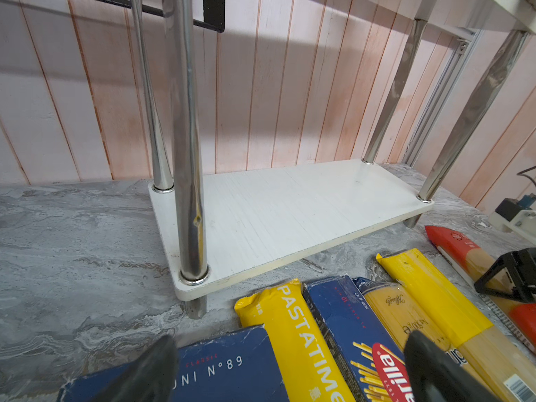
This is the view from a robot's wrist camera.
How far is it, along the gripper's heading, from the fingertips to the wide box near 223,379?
about 0.043 m
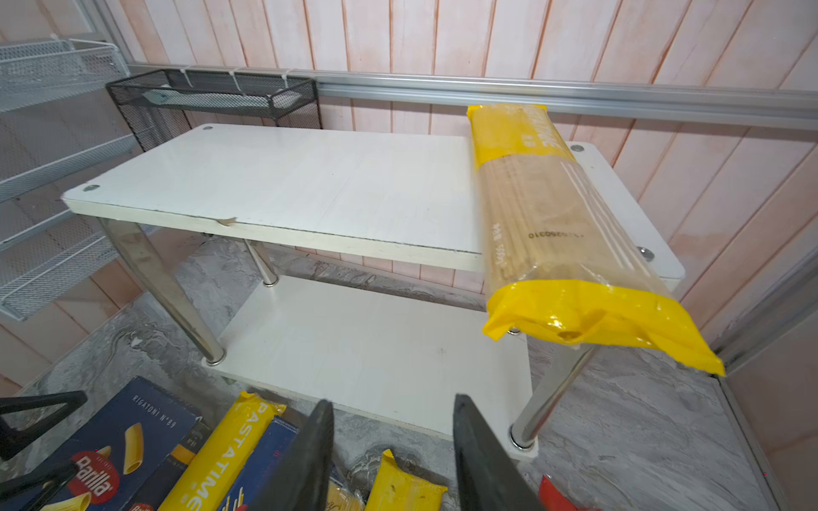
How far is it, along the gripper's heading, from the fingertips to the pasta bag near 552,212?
about 0.093 m
